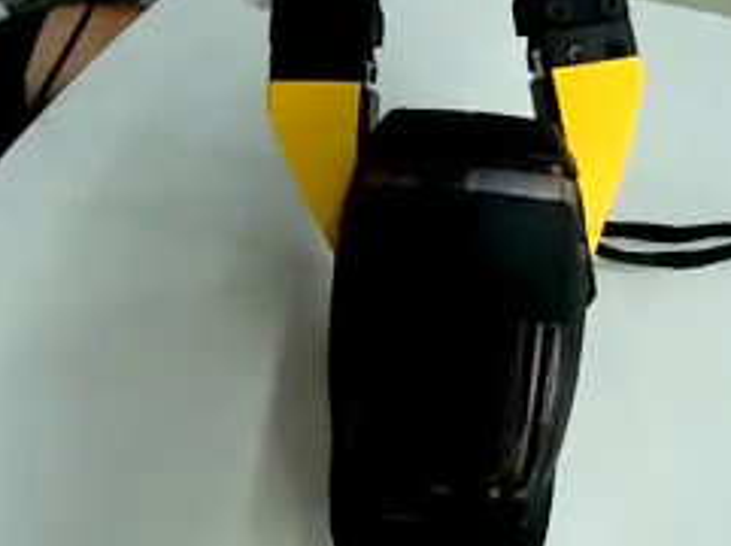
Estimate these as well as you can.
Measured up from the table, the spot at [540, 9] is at 10.0 cm.
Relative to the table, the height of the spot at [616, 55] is 9.3 cm.
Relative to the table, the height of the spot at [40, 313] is 0.0 cm.
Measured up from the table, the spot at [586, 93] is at 8.5 cm.
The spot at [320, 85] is 8.2 cm above the table.
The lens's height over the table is 14.6 cm.
